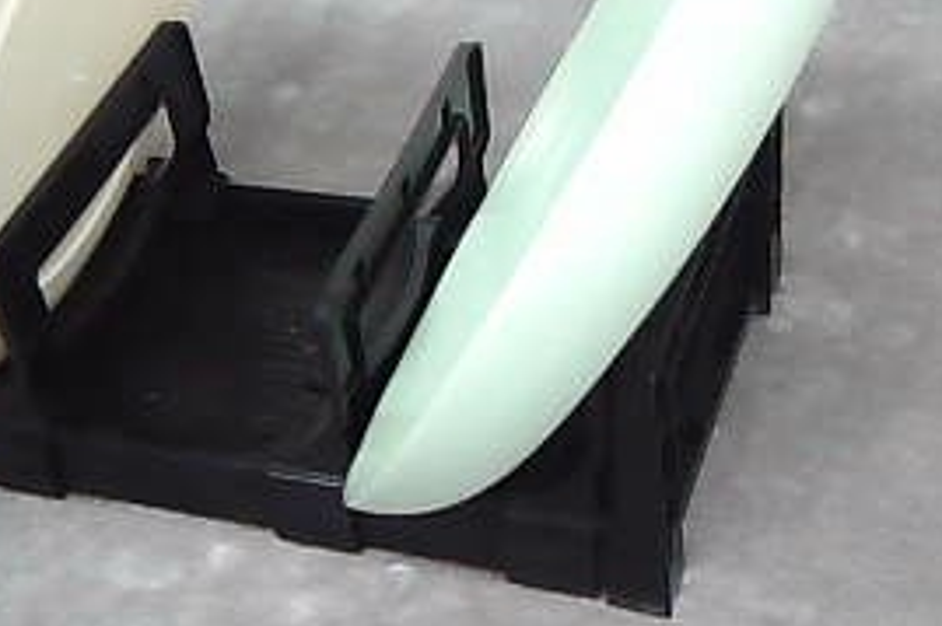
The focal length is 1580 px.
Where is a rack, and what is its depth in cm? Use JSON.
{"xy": [204, 379], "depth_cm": 43.5}
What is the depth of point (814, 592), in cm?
36.5
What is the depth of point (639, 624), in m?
0.367
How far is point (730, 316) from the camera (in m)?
0.399
